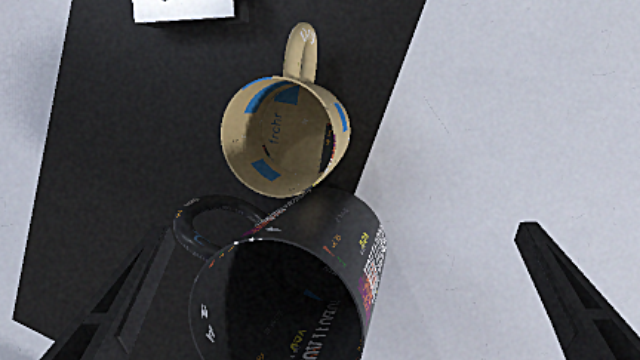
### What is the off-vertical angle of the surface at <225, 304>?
0 deg.

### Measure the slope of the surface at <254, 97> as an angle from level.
88 deg.

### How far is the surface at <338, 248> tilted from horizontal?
90 deg.

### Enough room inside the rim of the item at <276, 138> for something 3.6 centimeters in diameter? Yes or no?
Yes.

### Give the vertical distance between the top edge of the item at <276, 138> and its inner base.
5.4 centimeters.

